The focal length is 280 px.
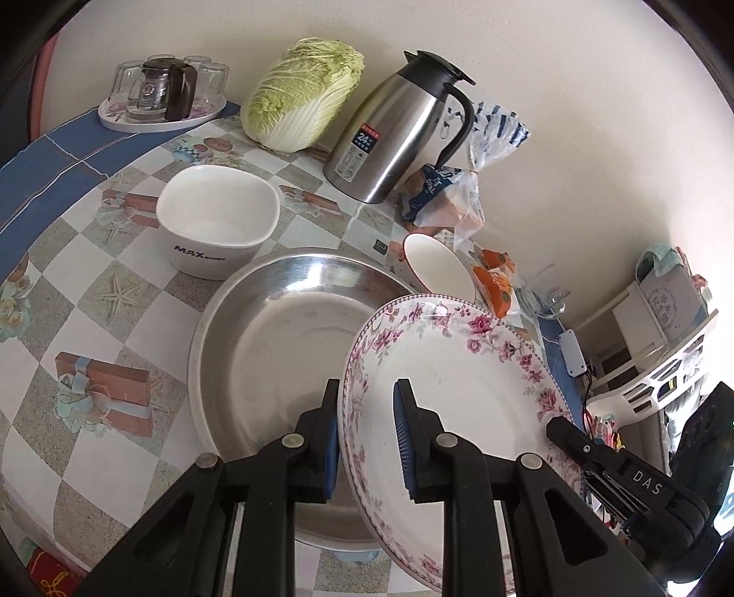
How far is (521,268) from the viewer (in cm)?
63.4

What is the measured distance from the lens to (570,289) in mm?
638

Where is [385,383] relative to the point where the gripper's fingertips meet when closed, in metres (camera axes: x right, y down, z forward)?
(0.010, 0.001, 0.012)

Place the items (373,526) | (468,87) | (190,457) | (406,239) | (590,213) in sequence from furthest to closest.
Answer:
1. (590,213)
2. (468,87)
3. (406,239)
4. (190,457)
5. (373,526)

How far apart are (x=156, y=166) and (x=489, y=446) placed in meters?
0.46

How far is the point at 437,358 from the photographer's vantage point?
174 millimetres

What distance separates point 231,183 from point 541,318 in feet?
2.25

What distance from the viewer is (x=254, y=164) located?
34.8 centimetres

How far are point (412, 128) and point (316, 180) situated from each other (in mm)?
170

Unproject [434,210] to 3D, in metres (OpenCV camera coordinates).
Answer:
(0.105, -0.160, 0.401)

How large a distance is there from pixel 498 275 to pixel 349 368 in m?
0.45

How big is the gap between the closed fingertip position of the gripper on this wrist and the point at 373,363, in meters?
0.01

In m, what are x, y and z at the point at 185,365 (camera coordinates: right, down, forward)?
(-0.138, 0.038, 0.180)

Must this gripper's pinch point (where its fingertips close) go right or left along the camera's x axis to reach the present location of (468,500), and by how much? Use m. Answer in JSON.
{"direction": "right", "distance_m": 0.025}

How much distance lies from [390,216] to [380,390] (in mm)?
380

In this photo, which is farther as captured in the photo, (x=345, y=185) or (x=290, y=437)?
(x=345, y=185)

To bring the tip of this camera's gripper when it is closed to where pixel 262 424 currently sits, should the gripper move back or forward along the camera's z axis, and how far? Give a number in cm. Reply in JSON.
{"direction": "forward", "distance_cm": 3.4}

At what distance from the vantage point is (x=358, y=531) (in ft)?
0.43

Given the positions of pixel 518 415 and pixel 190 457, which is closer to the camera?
pixel 190 457

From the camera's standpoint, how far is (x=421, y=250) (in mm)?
358

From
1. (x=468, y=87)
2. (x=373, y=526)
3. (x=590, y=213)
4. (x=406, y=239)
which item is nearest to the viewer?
(x=373, y=526)

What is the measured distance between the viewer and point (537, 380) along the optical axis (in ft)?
0.59

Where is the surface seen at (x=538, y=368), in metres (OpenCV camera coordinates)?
(0.131, 0.041, 0.182)

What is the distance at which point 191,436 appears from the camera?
157 millimetres

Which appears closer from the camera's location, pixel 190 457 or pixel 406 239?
pixel 190 457

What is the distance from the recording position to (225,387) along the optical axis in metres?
0.16

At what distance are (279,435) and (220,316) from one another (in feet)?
0.28
